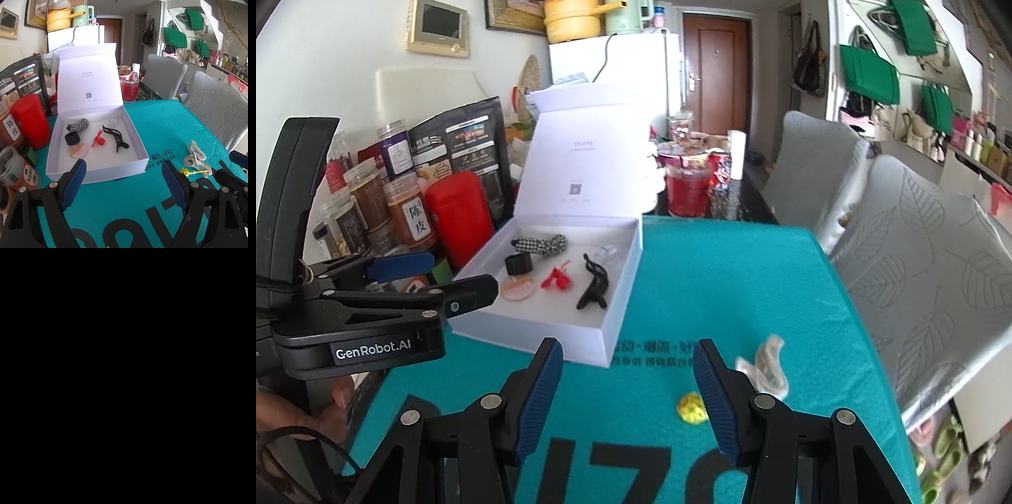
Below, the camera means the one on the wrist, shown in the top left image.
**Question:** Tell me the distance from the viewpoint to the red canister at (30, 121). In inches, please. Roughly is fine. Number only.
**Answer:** 9

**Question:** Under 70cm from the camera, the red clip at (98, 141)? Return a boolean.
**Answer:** true

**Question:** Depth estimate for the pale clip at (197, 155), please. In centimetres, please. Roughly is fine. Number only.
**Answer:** 26

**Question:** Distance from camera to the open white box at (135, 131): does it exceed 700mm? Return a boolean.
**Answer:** false

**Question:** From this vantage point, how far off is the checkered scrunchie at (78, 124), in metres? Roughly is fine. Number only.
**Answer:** 0.33

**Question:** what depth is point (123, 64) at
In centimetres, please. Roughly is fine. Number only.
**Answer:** 351

